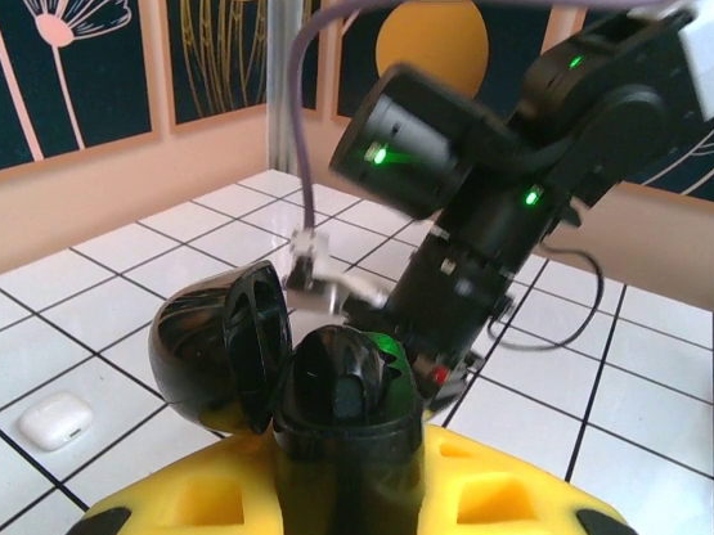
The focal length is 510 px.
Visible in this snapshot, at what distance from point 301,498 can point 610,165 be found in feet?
0.744

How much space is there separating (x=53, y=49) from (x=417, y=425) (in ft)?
2.100

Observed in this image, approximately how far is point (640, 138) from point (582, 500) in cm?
21.1

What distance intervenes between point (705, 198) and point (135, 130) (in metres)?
0.743

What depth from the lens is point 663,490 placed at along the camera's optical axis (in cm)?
39.8

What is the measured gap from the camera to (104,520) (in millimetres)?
61

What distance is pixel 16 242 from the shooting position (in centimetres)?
57.2

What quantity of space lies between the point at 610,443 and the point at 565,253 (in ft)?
1.258

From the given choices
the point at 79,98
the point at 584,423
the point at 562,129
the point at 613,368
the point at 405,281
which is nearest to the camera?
the point at 562,129

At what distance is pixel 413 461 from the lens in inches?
2.77

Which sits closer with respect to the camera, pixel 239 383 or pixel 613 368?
pixel 239 383

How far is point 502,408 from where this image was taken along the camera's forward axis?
458 millimetres

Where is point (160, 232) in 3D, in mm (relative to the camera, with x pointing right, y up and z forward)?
(-266, 48, 677)

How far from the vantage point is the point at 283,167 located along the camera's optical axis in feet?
3.128

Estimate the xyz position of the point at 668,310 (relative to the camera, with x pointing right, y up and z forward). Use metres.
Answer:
(0.377, -0.052, 0.628)

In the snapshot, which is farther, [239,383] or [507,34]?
[507,34]

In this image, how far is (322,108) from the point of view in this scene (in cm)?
88.5

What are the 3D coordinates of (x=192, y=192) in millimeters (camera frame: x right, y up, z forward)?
(-261, 119, 796)

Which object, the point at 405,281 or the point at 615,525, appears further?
the point at 405,281

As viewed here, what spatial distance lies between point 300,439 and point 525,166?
8.36 inches

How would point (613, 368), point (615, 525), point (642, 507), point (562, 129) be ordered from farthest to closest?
point (613, 368) → point (642, 507) → point (562, 129) → point (615, 525)

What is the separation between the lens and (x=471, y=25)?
0.714 metres

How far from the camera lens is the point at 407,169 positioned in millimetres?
252
